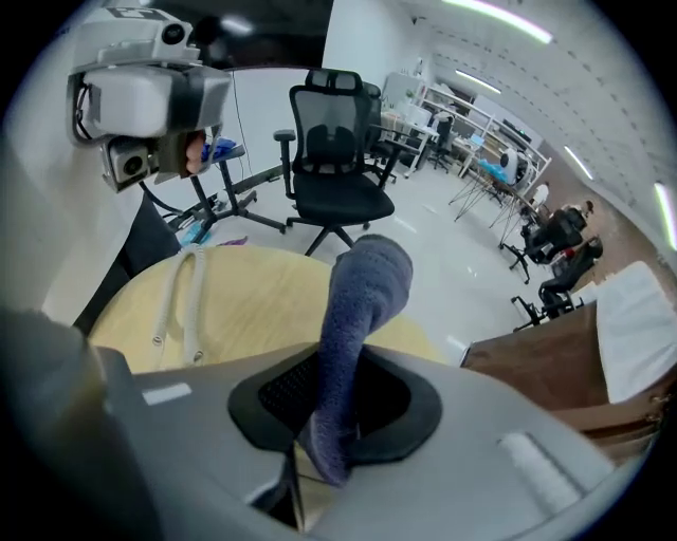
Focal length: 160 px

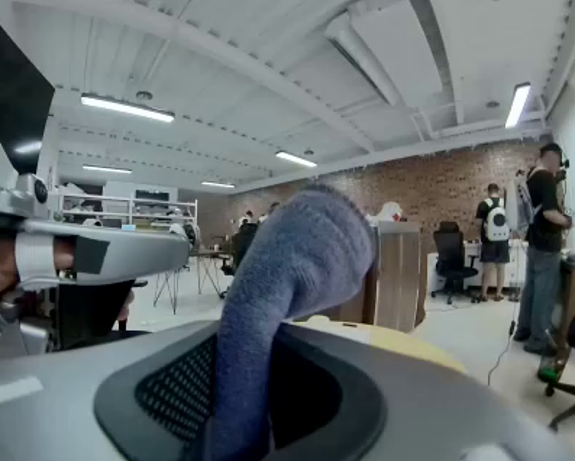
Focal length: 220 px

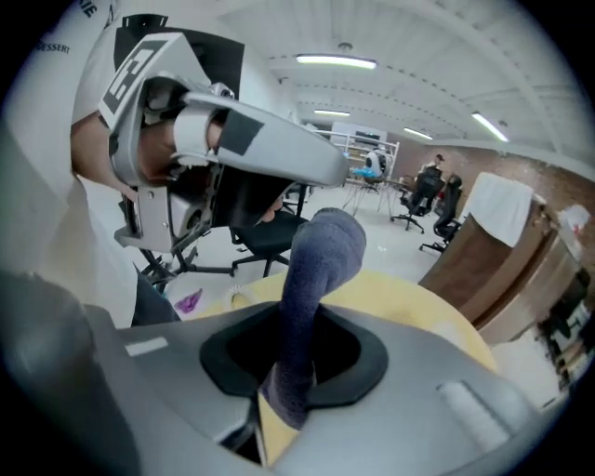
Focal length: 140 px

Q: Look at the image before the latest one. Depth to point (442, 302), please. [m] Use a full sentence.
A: The estimated depth of point (442, 302) from the camera is 2.736 metres.
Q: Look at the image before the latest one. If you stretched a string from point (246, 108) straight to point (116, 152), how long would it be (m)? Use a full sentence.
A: Going straight from point (246, 108) to point (116, 152) covers 3.382 metres.
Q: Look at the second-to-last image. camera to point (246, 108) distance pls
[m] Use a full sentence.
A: The z-distance from the camera to point (246, 108) is 2.927 metres.
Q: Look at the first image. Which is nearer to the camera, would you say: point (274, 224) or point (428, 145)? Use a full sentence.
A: Comparing how far point (274, 224) and point (428, 145) are from the camera, the nearer is point (274, 224).
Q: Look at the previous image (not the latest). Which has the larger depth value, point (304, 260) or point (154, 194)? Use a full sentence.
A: Of the two, point (304, 260) and point (154, 194), the farther is point (154, 194).
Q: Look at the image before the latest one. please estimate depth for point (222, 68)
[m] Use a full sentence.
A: The distance from the camera to point (222, 68) is 2.043 metres.
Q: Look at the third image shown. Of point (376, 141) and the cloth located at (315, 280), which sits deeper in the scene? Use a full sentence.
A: Looking at point (376, 141) and the cloth located at (315, 280), the one further back is point (376, 141).
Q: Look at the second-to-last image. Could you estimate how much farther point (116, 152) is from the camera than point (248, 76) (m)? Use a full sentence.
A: From the viewpoint, point (116, 152) is farther than point (248, 76) by approximately 1.557 metres.
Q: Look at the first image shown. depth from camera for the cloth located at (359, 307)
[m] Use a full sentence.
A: Looking through the camera, the cloth located at (359, 307) is about 0.086 metres away.
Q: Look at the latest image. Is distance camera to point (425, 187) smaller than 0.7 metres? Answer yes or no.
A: No.
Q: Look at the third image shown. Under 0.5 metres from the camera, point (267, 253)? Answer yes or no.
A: No.
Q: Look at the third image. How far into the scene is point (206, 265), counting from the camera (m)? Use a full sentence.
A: Point (206, 265) appears at a camera distance of 1.091 metres.
